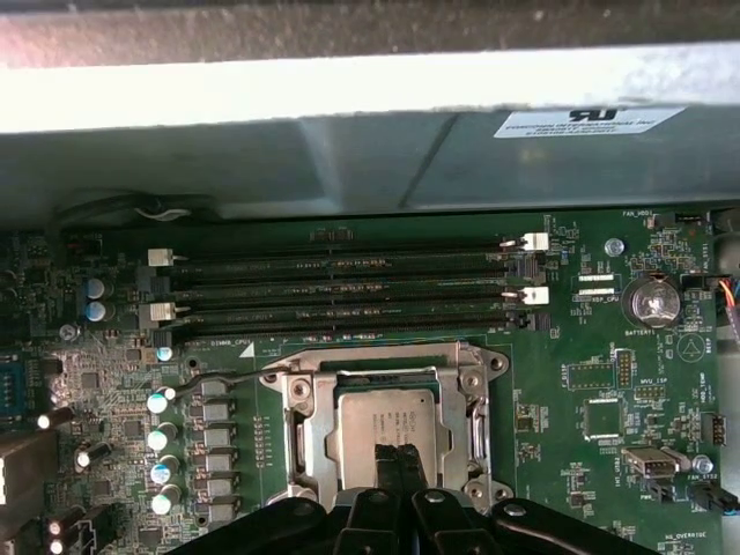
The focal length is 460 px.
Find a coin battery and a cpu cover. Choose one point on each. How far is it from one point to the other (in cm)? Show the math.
Coin battery: pixel (650, 304), depth: about 18.6 cm
Cpu cover: pixel (305, 431), depth: about 18.2 cm
Gap across the image: about 14.9 cm
Depth gap = 18.6 - 18.2 = 0.4 cm
Total distance = sqrt(gap across the image^2 + depth gap^2) = sqrt(14.9^2 + 0.4^2) = 14.9 cm
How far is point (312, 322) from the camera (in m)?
0.187
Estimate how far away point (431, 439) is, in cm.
18.2
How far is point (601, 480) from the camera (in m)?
0.193
